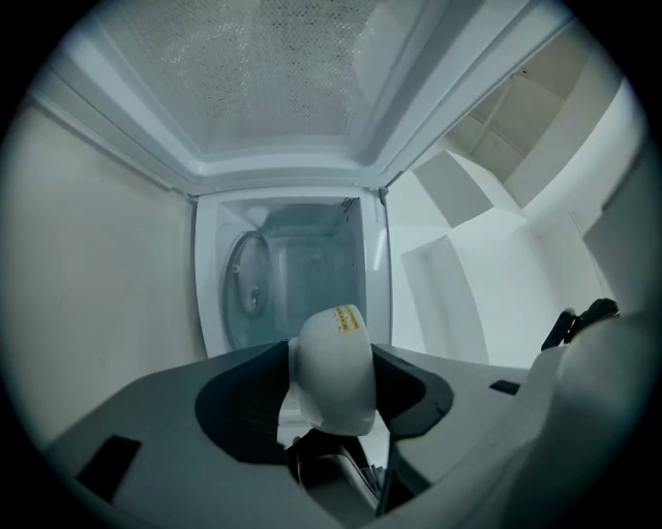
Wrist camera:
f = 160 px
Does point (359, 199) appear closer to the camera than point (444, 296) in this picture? yep
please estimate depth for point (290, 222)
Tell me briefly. Roughly 13.1 in from the viewpoint.
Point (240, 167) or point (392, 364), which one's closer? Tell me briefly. Going with point (392, 364).
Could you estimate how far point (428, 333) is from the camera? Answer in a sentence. It's about 19.6 in away.
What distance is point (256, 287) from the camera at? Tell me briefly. Around 10.9 in.
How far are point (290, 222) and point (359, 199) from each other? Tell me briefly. Roughly 7.9 in.
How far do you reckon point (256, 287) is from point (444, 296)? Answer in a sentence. It comes to 26.5 in.
